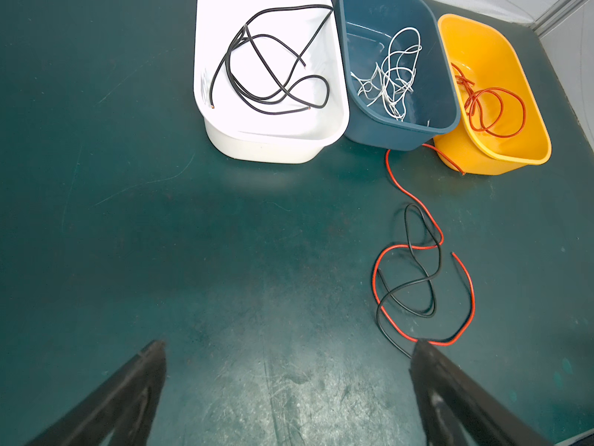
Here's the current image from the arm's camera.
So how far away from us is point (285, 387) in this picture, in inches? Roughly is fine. 10 in.
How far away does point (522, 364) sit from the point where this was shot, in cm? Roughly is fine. 34 cm.
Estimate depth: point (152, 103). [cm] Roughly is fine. 28 cm.
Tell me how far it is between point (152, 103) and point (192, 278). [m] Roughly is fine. 0.19 m.
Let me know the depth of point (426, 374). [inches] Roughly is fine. 3 in.
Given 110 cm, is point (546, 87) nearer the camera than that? Yes.
